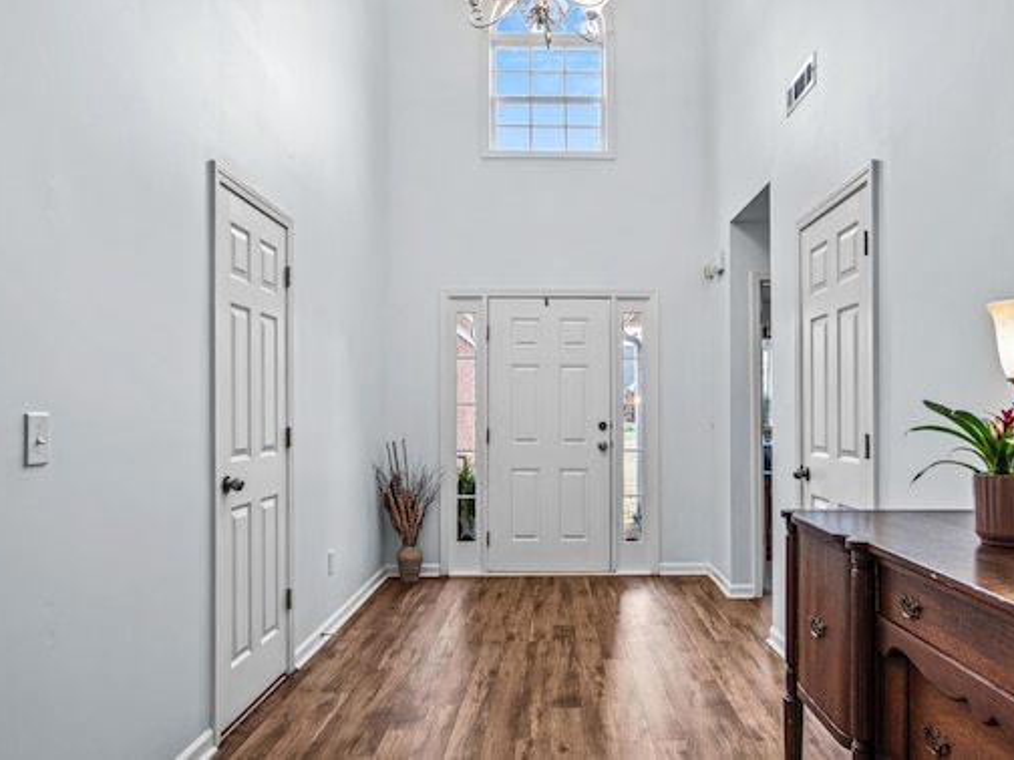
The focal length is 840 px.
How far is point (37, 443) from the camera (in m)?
1.932
